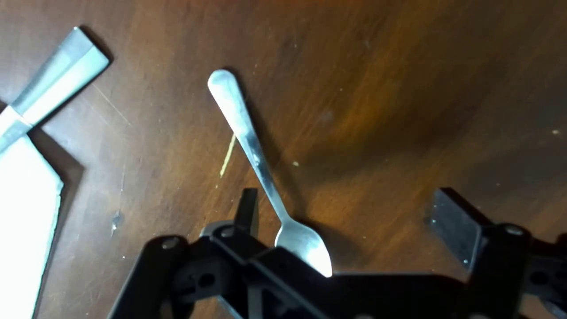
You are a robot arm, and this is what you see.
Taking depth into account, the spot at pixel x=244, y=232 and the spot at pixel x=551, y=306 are 109 mm apart.
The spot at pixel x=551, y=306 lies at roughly 112 mm from the camera.
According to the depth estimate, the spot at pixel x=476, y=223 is 125 mm from the camera.
